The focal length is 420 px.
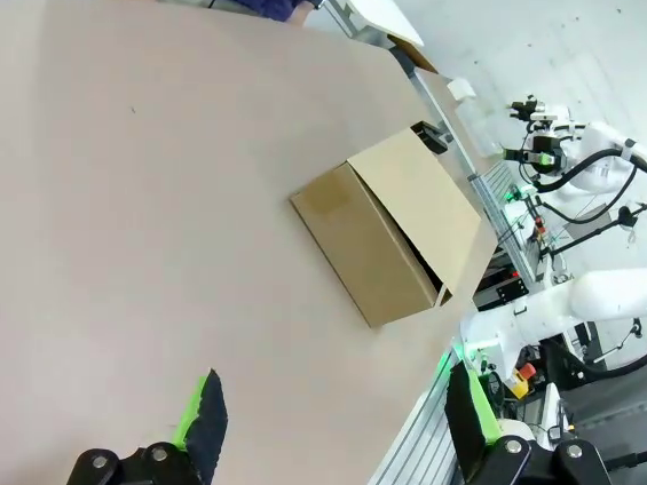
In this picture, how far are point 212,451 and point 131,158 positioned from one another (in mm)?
292

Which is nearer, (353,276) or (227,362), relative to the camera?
(227,362)

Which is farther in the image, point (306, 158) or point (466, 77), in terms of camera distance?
point (466, 77)

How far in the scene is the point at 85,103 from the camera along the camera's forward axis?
31.1 centimetres

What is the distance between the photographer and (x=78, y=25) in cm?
33.1

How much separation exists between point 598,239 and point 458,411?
141.84 inches

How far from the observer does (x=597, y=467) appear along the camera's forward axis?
74 millimetres

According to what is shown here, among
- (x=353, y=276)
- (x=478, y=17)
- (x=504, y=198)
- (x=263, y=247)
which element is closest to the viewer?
(x=263, y=247)

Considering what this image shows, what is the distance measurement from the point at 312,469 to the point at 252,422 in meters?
0.08

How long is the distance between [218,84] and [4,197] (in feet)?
0.96

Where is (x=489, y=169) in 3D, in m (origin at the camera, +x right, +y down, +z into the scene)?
(0.851, -0.375, 1.995)

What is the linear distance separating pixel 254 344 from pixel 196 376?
67mm

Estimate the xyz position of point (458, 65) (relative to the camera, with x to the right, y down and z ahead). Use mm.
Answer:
(1108, -1444, 3065)

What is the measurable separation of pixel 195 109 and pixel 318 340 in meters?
0.28

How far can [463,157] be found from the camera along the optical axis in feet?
5.90

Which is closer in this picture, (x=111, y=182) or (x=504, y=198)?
(x=111, y=182)

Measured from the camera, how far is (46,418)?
201 mm

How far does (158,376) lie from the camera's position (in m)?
0.27

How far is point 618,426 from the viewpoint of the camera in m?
2.73

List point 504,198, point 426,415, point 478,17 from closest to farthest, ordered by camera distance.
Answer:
1. point 426,415
2. point 504,198
3. point 478,17

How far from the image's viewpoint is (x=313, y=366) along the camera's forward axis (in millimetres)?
389

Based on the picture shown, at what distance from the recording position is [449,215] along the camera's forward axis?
0.52 metres

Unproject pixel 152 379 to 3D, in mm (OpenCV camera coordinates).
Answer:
(-122, 98, 270)
